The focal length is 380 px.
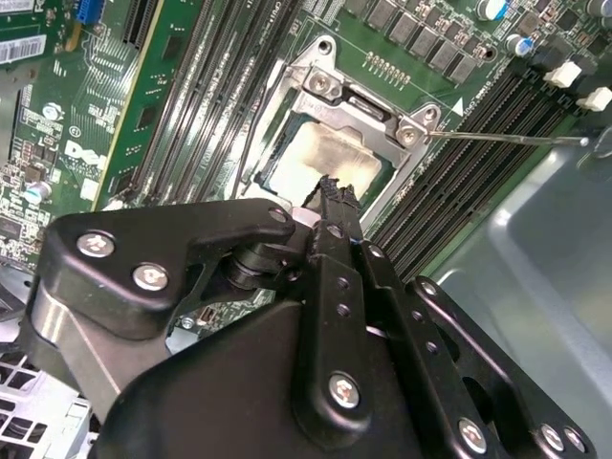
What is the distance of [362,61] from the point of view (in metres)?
0.158

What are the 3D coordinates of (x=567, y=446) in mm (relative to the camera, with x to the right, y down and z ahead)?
(55, 46, 78)

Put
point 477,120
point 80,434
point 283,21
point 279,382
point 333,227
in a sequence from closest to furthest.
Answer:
point 279,382, point 333,227, point 283,21, point 477,120, point 80,434

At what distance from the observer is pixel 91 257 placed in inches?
2.60

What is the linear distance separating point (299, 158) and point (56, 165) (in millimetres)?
119

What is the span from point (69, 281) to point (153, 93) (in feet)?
0.345

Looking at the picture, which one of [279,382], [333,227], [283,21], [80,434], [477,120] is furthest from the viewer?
[80,434]

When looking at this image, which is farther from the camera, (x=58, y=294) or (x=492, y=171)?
(x=492, y=171)

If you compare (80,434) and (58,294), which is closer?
(58,294)

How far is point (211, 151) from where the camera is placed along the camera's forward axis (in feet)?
0.584

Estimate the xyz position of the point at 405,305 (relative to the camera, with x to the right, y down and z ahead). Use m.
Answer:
(0.026, 0.020, 0.096)

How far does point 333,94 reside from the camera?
0.531ft

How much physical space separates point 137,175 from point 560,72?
185 millimetres

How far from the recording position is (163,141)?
0.174 meters

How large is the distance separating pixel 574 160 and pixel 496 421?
0.460 feet

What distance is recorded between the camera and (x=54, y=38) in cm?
13.2

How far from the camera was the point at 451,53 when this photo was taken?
15.1 cm

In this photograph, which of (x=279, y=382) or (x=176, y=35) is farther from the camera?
(x=176, y=35)

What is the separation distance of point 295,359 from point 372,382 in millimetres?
15

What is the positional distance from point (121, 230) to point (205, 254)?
0.020 m

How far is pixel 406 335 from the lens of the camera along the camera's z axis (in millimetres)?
85

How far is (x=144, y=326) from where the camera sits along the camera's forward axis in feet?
0.218

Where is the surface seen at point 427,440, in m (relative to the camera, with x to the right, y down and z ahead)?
(0.022, 0.037, 0.066)
